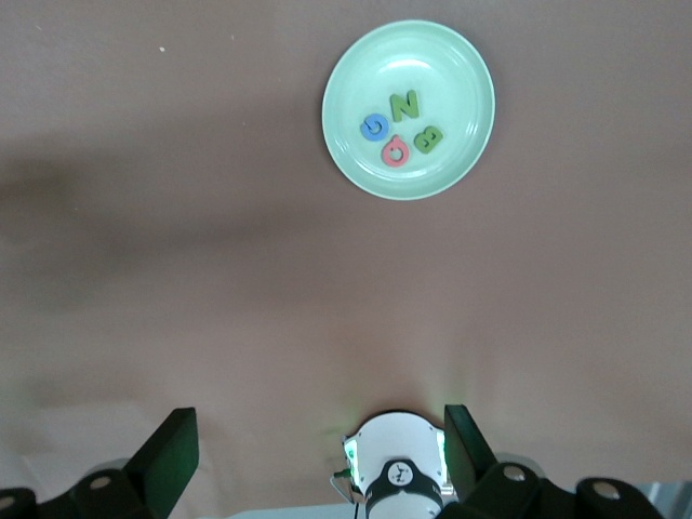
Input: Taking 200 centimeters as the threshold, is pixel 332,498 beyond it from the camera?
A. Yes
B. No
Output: B. No
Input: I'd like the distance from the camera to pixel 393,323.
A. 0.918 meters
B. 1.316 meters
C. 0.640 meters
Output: C. 0.640 meters
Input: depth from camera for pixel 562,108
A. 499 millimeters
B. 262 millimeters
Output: A. 499 millimeters
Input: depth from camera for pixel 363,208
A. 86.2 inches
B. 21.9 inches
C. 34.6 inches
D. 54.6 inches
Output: B. 21.9 inches
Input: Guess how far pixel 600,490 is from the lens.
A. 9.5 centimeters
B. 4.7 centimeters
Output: A. 9.5 centimeters
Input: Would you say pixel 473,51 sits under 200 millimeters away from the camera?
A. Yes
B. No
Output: B. No
